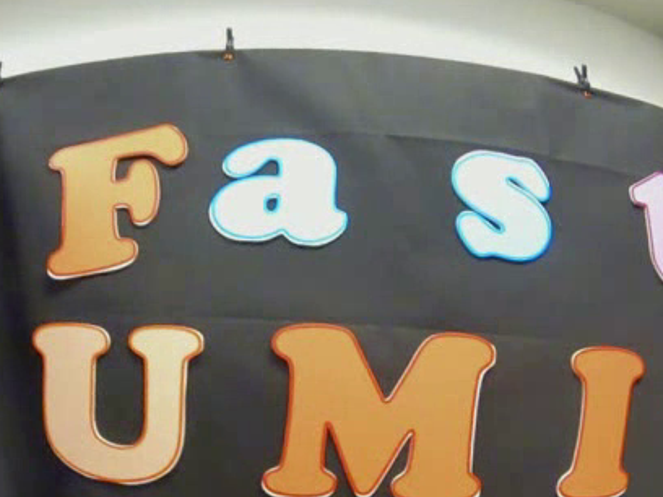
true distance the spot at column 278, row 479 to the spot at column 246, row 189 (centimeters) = 52.1
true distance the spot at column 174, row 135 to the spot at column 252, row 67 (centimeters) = 22.5
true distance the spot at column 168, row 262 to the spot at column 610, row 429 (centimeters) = 80.0
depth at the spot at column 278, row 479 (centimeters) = 67.7
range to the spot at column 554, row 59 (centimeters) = 109.5
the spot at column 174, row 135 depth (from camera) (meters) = 0.872
